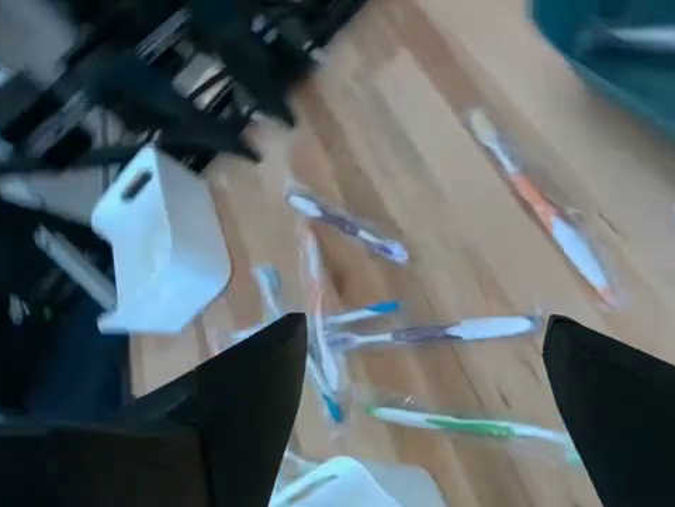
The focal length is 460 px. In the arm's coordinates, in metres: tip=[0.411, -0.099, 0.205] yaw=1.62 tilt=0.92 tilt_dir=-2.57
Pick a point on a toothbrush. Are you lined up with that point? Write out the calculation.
Toothbrush: at (570, 240)
Where the gripper would land if lowered straight down: (598, 403)
Gap right in the picture ≈ 0.001 m
Gap up in the picture ≈ 0.105 m
Picture right, in the arm's axes = (cos(yaw), sin(yaw)) = (cos(1.62), sin(1.62)) = (-0.049, 0.999)
Picture up, in the arm's axes = (-sin(yaw), cos(yaw)) = (-0.999, -0.049)
Move = gap right × picture right + gap up × picture up = 0.001 × (-0.049, 0.999) + 0.105 × (-0.999, -0.049) = (-0.105, -0.004) m
Goal = tip + move = (0.411, -0.099) + (-0.105, -0.004) = (0.306, -0.103) m
Distance to move = √((-0.105)² + (-0.004)²) = 0.105 m
Lined up (within 0.02 m)? 0.105 ≥ 0.02, so no
